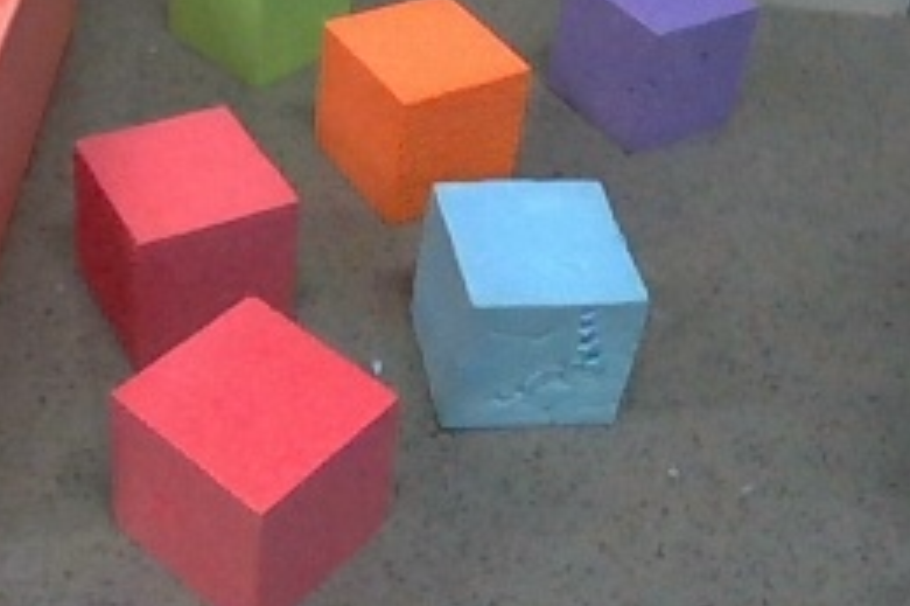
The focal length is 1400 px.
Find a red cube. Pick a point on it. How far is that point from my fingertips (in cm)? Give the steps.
Where the fingertips would meet: at (409, 359), depth ≈ 10.2 cm
Red cube: at (250, 432), depth ≈ 38.1 cm
Forward = object depth − fingertip depth = 38.1 − 10.2 = 27.9 cm
Right of the fingertips ≈ -1.5 cm
Down from the fingertips ≈ 7.1 cm
Distance = √(forward² + right² + down²) = √(27.9² + (-1.5)² + 7.1²) = 28.8 cm
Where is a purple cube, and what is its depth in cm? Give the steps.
Pixel: (656, 33)
Edge pixels: (558, 30), (744, 68)
Size in the image = √((744 − 558)² + (68 − 30)²) = 190 px
Physical size ≈ 8.0 cm
Distance = focal length × physical size / size in the image = 1400 × 8.0 / 190 = 58.9 cm
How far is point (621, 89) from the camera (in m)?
0.60
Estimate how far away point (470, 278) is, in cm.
43.9
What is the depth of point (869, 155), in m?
0.62
